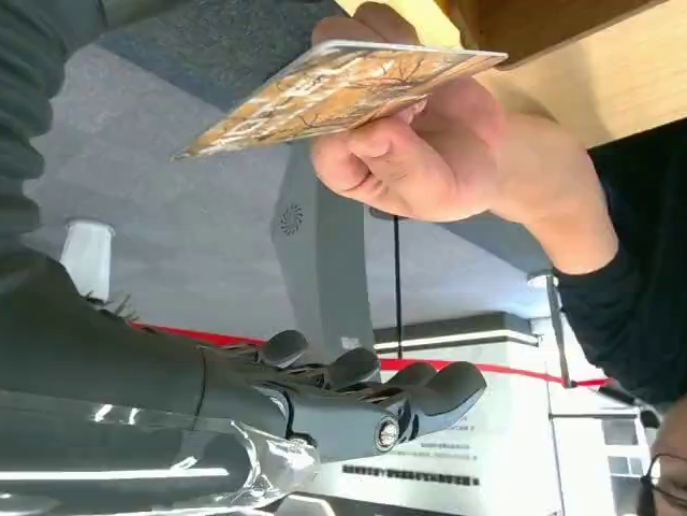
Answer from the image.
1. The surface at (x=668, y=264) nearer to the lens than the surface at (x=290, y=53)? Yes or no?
Yes.
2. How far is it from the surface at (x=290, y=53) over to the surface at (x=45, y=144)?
~112.2 centimeters
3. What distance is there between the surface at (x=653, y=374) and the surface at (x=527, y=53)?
Just about 55.9 centimeters.
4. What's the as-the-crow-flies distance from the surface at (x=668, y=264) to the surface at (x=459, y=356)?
~508.8 centimeters
